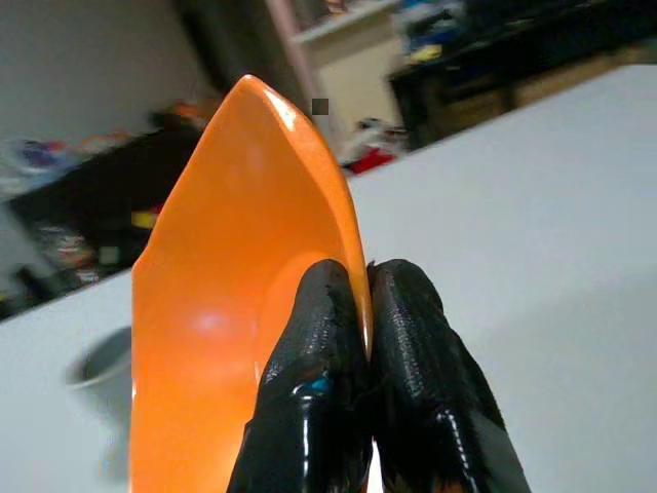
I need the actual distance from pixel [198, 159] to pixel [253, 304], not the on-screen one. Approximately 2.7 in.
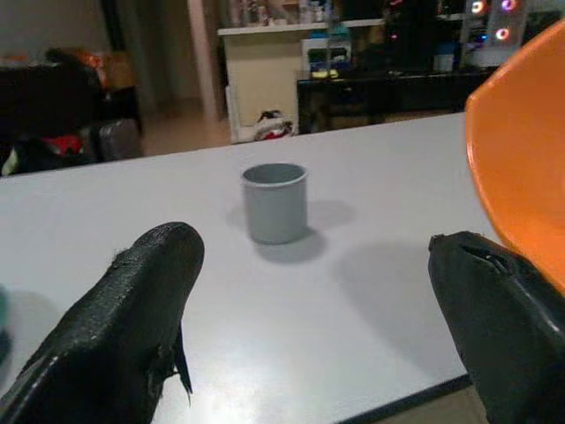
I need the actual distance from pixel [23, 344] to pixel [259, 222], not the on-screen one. Approximately 9.2 in.
